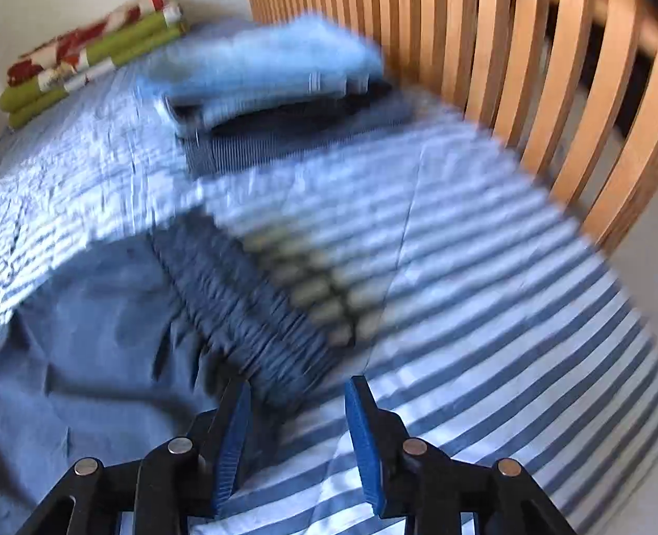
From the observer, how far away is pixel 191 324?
16.1cm

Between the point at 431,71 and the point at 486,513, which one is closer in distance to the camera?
the point at 486,513

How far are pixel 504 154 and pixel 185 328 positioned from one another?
1.172 feet

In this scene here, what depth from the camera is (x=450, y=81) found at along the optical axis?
37.9 cm

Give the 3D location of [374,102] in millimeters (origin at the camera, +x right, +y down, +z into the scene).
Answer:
(50, -170, 299)

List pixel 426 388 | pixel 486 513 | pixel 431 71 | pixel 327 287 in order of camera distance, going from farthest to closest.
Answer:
pixel 431 71 > pixel 327 287 > pixel 426 388 > pixel 486 513

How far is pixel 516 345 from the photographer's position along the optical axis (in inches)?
7.34

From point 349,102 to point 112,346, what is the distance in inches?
11.50

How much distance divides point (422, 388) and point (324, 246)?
0.12m

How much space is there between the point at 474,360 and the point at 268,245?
169 mm

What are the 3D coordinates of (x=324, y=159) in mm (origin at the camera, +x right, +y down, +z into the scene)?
(-2, -107, 307)

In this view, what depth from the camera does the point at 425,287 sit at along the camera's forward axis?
0.22 m

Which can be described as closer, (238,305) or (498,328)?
(238,305)

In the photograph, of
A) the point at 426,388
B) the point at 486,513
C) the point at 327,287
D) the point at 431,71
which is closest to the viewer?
the point at 486,513

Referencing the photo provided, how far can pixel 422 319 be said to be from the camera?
0.664 feet

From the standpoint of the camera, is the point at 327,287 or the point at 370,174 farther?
the point at 370,174

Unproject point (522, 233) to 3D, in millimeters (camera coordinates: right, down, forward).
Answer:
(168, -33, 244)

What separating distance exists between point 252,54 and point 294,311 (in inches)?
11.78

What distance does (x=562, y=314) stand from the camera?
19.7cm

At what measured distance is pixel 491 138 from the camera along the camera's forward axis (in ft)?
1.09

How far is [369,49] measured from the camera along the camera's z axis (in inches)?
10.56

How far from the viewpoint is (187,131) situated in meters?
0.25

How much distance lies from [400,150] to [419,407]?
248 mm
